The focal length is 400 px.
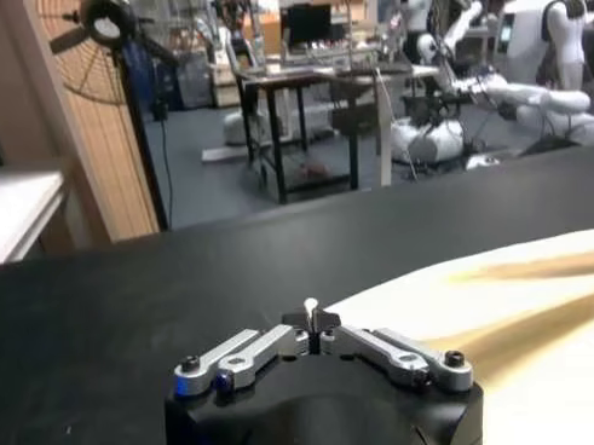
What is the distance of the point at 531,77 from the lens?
179.3cm

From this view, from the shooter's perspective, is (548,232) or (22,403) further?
(548,232)

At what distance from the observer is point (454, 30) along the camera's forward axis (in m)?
2.440

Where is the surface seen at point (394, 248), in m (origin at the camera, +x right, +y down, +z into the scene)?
(0.111, 0.029, 0.450)

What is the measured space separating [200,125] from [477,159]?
3581 mm

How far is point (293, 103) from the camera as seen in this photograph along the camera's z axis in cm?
383.9

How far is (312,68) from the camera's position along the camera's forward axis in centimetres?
228.2

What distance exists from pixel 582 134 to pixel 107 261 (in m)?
2.164

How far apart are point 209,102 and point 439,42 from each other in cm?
434.6

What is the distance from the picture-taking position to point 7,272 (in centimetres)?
48.2

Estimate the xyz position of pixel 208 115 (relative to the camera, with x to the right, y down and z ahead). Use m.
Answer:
(-1.207, -1.459, 5.410)

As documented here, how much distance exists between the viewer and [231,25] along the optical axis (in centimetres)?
372.3

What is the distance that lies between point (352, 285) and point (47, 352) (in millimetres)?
287

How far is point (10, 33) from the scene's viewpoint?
1112 mm

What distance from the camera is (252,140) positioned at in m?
3.365

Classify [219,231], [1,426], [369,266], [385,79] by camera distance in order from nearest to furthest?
1. [1,426]
2. [369,266]
3. [219,231]
4. [385,79]

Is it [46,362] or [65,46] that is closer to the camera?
[46,362]

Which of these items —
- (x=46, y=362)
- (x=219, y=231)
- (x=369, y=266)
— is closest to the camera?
(x=46, y=362)

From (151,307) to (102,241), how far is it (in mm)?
714

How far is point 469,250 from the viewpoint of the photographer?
430 mm

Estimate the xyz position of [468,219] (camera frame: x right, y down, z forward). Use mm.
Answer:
(211, -4, 489)

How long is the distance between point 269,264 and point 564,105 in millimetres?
1656

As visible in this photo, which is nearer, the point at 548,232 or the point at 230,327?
the point at 230,327
